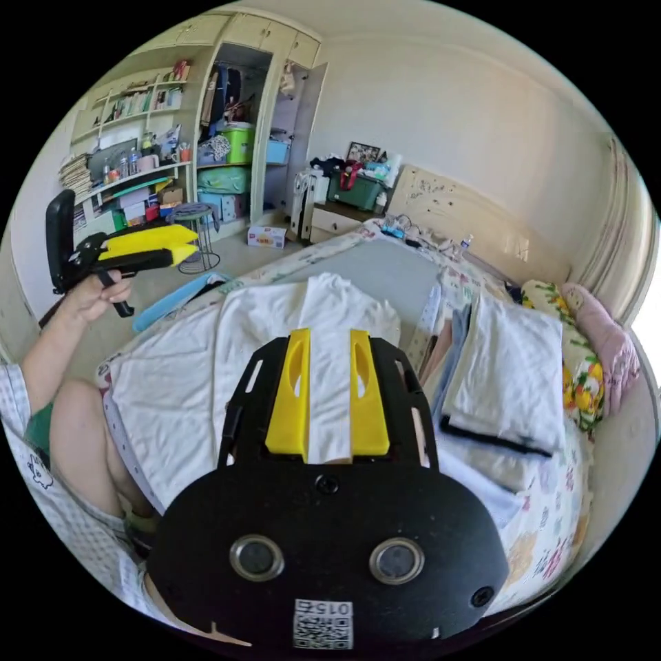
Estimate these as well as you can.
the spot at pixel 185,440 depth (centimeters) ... 32.4
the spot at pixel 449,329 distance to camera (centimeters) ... 63.1
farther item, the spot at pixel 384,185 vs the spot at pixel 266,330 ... spot at pixel 384,185
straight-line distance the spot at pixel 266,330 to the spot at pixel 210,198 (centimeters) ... 256.9
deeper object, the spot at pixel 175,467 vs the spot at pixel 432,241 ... spot at pixel 432,241
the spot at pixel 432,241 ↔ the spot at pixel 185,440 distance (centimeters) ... 225.8
